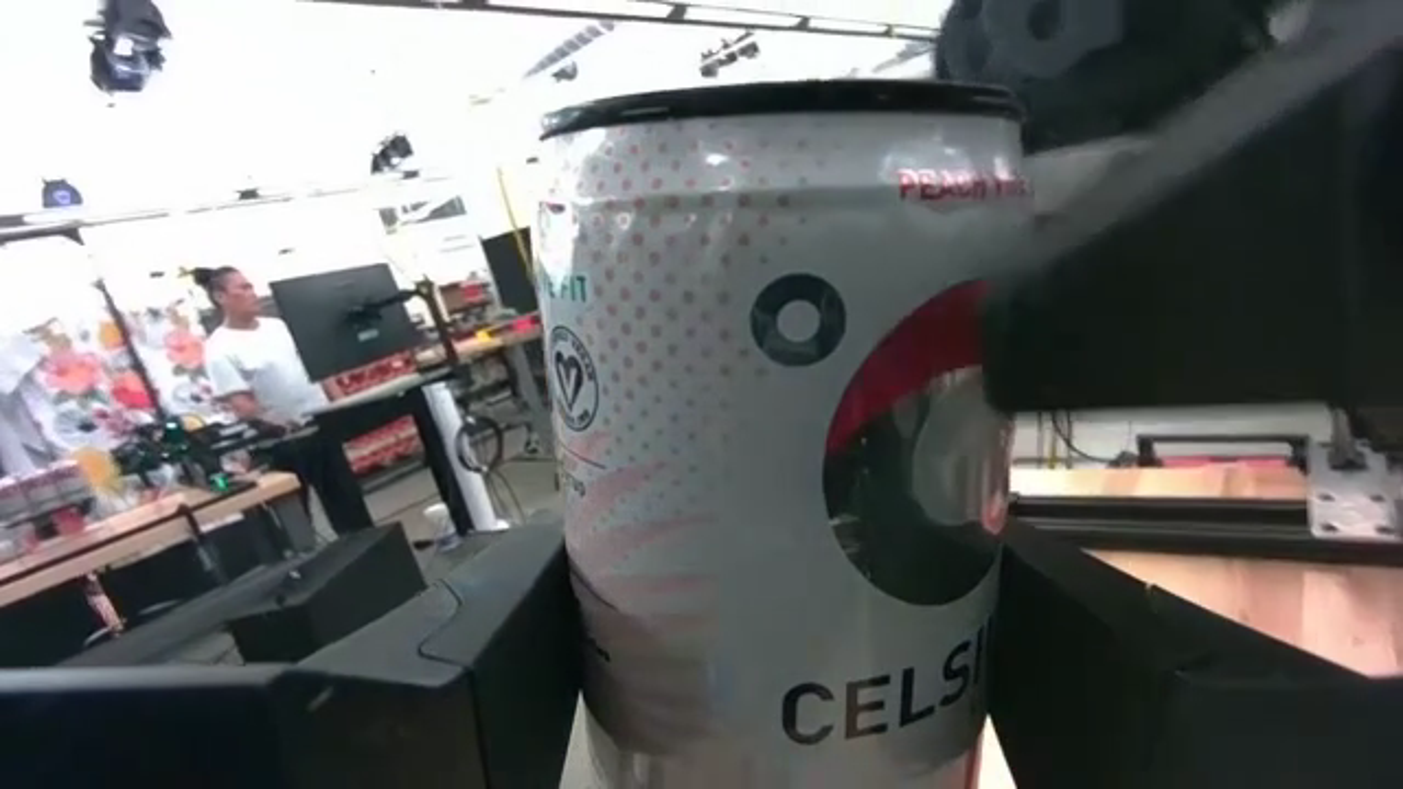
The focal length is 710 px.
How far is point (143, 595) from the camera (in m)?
2.57
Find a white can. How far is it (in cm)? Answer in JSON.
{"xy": [768, 220], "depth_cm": 5.9}
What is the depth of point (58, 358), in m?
3.00
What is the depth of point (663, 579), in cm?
7.0
